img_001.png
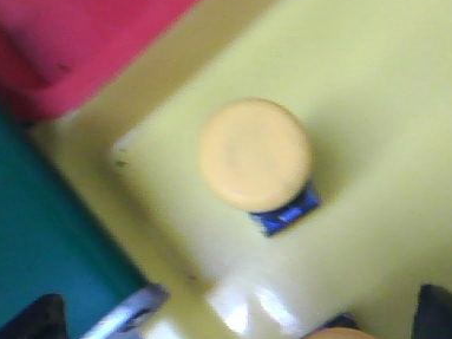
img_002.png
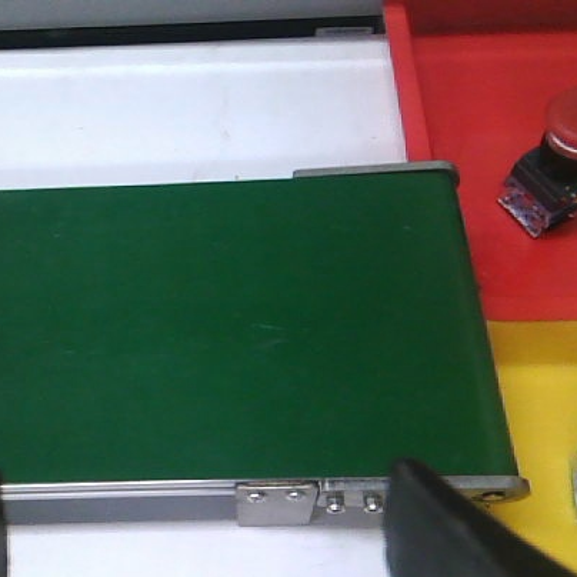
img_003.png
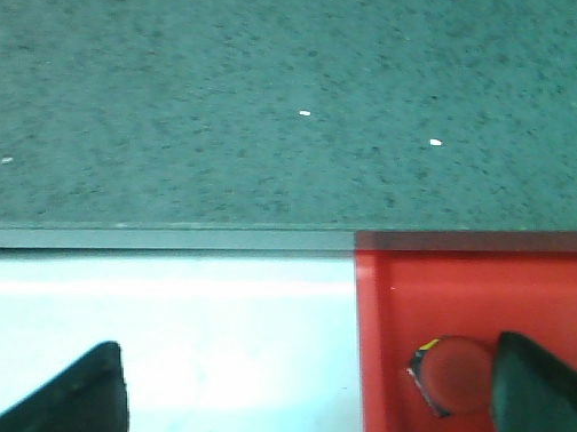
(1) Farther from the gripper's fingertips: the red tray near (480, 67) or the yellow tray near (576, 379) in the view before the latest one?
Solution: The red tray
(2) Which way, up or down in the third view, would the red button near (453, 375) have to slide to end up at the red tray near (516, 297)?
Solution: Up
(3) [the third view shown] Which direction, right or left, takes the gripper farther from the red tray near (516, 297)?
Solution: Left
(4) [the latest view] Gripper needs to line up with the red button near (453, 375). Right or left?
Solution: Right
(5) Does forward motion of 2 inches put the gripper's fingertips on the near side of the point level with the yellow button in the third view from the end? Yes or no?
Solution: Yes
